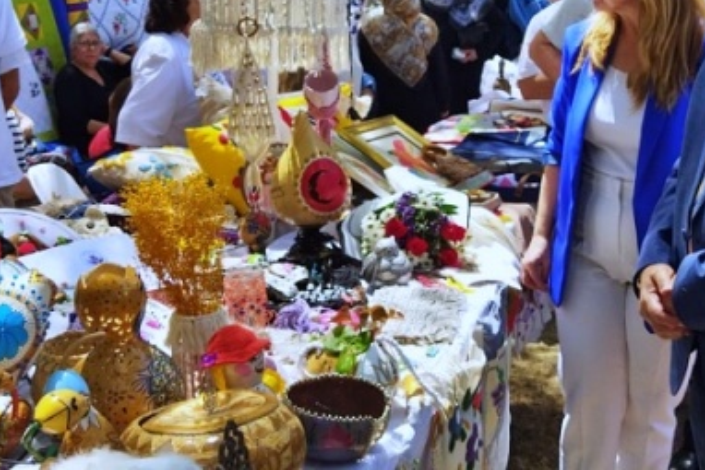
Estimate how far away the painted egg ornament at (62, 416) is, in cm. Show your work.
Opposite edges: (33, 409), (90, 409)
Real size ≈ 7.8 cm
Apparent size = 90 - 33 = 57 px
Focal length ≈ 1050 px
Depth = focal length * real size / apparent size = 1050 * 7.8 / 57 = 143.7 cm
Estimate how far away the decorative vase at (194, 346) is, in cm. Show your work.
Opposite edges: (224, 308), (184, 396)
Real size ≈ 16.4 cm
Apparent size = sqrt((224 - 184)^2 + (396 - 308)^2) = 97 px
Depth = focal length * real size / apparent size = 1050 * 16.4 / 97 = 177.5 cm
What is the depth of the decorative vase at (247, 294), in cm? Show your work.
Opposite edges: (252, 266), (252, 327)
Real size ≈ 13.0 cm
Apparent size = 327 - 266 = 61 px
Depth = focal length * real size / apparent size = 1050 * 13.0 / 61 = 223.8 cm
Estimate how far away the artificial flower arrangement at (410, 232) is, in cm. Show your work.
Opposite edges: (362, 230), (467, 230)
Real size ≈ 27.8 cm
Apparent size = 467 - 362 = 105 px
Depth = focal length * real size / apparent size = 1050 * 27.8 / 105 = 278.0 cm
